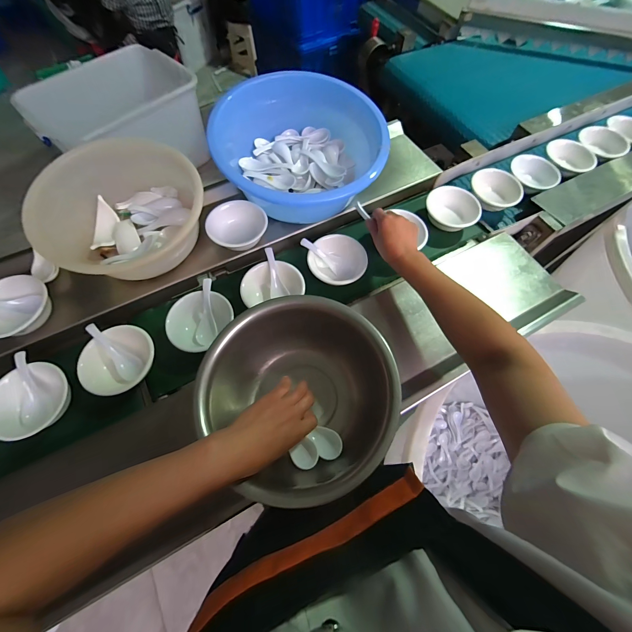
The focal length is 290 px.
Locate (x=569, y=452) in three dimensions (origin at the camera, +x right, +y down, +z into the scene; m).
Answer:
(0.185, 0.099, 0.208)

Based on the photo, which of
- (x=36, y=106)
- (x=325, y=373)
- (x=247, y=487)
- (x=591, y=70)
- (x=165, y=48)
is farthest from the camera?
(x=165, y=48)

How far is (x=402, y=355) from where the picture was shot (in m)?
0.576

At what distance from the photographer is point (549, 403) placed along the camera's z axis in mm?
274

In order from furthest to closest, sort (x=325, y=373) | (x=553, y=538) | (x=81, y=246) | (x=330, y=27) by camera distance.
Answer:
(x=330, y=27), (x=81, y=246), (x=325, y=373), (x=553, y=538)

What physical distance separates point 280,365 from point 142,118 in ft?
6.137

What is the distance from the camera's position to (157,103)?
5.298 ft

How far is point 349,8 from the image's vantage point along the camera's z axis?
1.210m

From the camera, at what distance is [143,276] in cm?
53.6

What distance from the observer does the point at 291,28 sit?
1274 mm

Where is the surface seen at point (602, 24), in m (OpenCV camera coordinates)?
(0.906, -0.922, 0.902)

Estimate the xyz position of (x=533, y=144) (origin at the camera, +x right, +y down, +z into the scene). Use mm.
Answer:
(571, -449, 750)

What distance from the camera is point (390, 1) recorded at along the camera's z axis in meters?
1.126

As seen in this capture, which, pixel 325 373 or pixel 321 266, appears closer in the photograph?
pixel 325 373

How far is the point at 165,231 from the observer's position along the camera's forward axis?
0.538m

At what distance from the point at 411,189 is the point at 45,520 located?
0.780m

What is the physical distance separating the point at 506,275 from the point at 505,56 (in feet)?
3.264

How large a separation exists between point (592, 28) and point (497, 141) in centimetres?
60.2

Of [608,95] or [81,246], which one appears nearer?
[81,246]

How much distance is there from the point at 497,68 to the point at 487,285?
89.6cm

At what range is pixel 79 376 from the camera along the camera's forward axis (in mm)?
451

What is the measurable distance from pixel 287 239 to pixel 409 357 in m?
0.348
